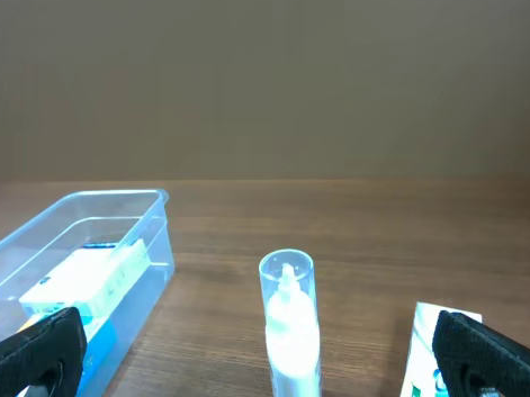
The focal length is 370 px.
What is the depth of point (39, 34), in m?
0.604
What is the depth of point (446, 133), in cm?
53.7
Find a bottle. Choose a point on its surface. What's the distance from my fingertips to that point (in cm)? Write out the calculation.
Where the fingertips would meet: pixel (268, 327), depth ≈ 9.5 cm
Bottle: pixel (286, 265), depth ≈ 19.3 cm
Ahead = object depth − fingertip depth = 19.3 − 9.5 = 9.8 cm
Right of the fingertips ≈ 0.9 cm
Down from the fingertips ≈ 0.3 cm
Total distance = √(ahead² + right² + down²) = √(9.8² + 0.9² + 0.3²) = 9.8 cm
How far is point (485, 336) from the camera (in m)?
0.076
